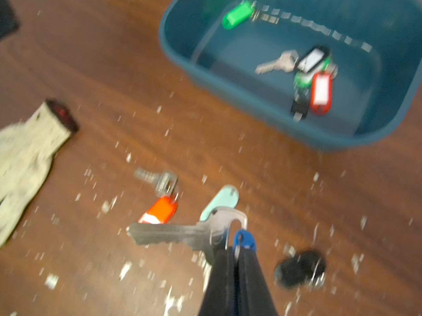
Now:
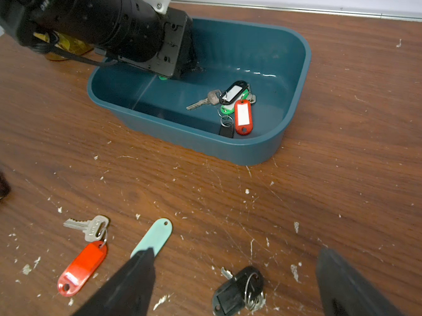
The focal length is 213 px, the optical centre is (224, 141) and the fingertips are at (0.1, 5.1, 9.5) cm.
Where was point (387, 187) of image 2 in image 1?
out of view
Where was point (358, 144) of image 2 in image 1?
out of view
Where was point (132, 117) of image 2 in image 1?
[200, 75]
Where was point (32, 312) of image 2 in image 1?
[116, 244]
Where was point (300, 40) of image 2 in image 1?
out of view
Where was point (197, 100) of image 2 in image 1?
[267, 60]
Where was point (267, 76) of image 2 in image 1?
[357, 46]
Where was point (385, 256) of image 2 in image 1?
out of view
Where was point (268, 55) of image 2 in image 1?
[367, 20]
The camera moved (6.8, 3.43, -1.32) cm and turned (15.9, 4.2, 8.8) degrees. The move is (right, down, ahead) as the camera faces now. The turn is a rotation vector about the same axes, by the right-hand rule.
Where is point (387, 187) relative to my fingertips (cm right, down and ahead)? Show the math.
Match in image 1: out of view, so can't triangulate
Depth ≈ 22.0 cm
Right of the camera ≈ 16.8 cm
Down from the camera ≈ 4.5 cm
From the fingertips = (right, down, depth) - fingertips = (16.8, 4.5, 22.0) - (0.1, 5.1, 9.5) = (16.7, -0.6, 12.5) cm
Would the fingertips close on that exact spot? no
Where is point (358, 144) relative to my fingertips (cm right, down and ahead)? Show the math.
Match in image 1: out of view, so can't triangulate
Depth ≈ 25.0 cm
Right of the camera = (x - centre x) × depth / focal length = (358 - 224) × 25.0 / 213 = 15.7 cm
Down from the camera = (y - centre y) × depth / focal length = (144 - 141) × 25.0 / 213 = 0.4 cm
From the fingertips = (right, down, depth) - fingertips = (15.7, 0.4, 25.0) - (0.1, 5.1, 9.5) = (15.6, -4.7, 15.5) cm
Would the fingertips close on that exact spot? no
